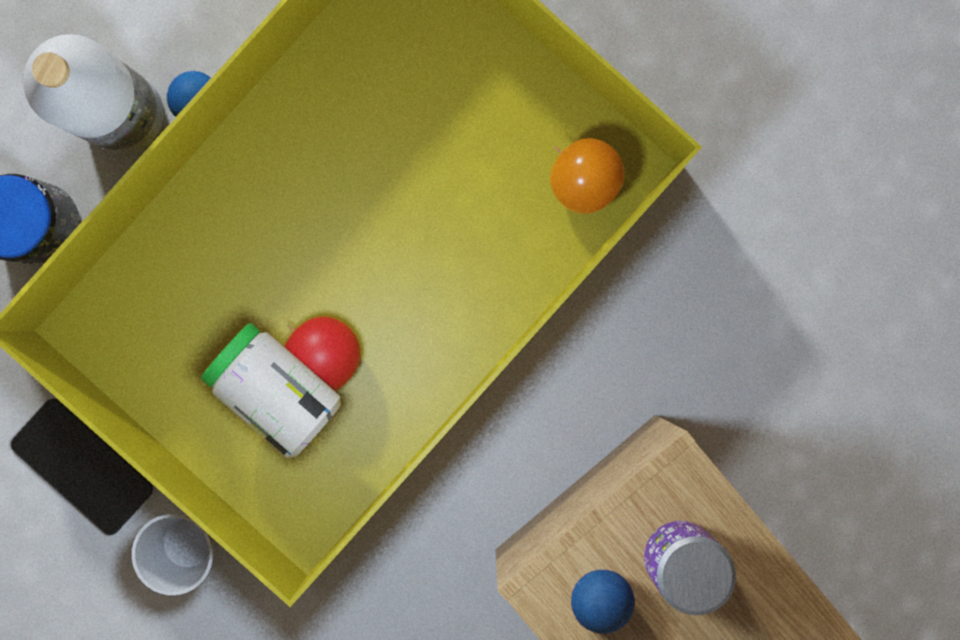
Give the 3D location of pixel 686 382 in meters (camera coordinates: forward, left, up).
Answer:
(1.814, -0.221, -0.067)

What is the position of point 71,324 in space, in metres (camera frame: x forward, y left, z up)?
(1.811, 0.437, -0.005)

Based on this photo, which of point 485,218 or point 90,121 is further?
point 485,218

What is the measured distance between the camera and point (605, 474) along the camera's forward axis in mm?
1685

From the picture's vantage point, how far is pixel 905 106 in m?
1.814

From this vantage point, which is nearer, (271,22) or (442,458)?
(271,22)

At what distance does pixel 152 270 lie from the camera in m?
1.811

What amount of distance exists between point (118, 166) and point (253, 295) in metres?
0.200

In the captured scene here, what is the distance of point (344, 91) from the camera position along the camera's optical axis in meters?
1.812

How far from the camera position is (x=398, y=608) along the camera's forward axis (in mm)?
1813

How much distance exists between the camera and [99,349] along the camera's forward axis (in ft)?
5.941

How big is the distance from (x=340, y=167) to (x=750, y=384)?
19.55 inches

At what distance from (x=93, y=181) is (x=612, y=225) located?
1.830 feet

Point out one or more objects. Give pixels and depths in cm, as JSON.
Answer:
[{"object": "can", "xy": [689, 568], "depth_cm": 141.0}, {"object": "bottle", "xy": [92, 94], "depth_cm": 155.7}]

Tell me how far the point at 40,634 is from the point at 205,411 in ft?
0.976

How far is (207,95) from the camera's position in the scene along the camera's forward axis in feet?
5.461

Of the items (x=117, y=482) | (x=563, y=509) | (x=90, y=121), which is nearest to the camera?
(x=90, y=121)

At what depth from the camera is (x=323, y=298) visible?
1811 mm
